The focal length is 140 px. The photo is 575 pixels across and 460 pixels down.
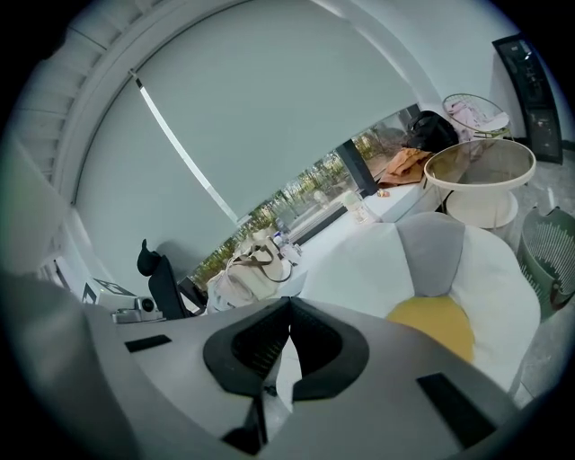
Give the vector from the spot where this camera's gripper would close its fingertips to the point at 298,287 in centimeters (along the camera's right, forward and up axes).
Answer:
(5.9, 59.6, -25.7)

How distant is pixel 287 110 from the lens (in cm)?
63.4

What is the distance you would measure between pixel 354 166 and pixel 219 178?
0.864 meters

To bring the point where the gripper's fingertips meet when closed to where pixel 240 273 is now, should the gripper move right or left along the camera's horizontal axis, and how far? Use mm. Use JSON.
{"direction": "left", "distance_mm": 249}

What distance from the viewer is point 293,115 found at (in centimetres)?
64.6

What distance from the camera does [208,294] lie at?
699 mm

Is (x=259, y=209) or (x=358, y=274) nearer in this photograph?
(x=358, y=274)

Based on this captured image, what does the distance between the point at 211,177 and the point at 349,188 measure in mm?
1013

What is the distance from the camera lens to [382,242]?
48.8cm

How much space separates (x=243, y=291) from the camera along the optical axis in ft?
2.156

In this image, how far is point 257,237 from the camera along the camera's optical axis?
3.904ft

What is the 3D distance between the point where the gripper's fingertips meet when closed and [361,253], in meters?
0.515

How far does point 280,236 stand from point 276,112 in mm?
728

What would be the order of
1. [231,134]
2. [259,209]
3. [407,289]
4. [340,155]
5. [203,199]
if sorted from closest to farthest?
[407,289]
[231,134]
[203,199]
[340,155]
[259,209]

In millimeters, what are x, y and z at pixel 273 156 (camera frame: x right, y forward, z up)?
(-88, 709, 420)

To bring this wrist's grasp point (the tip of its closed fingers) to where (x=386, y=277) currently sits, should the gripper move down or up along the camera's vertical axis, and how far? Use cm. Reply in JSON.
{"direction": "down", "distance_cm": 13.1}

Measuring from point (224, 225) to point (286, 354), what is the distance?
0.742m

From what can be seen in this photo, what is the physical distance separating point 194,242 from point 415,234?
118.1 centimetres

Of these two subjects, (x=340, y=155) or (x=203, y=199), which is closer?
(x=203, y=199)

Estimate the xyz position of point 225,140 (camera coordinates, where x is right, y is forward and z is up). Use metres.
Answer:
(-0.370, 0.656, 0.522)

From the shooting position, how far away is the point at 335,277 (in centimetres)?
53.1

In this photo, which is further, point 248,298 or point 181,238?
point 181,238

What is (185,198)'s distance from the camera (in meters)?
0.721

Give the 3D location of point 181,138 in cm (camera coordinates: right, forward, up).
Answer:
(-67.5, 61.5, 57.6)

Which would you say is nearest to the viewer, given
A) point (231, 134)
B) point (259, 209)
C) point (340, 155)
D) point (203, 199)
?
point (231, 134)

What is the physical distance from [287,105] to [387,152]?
3.184 ft

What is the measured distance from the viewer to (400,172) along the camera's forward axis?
68.0 centimetres
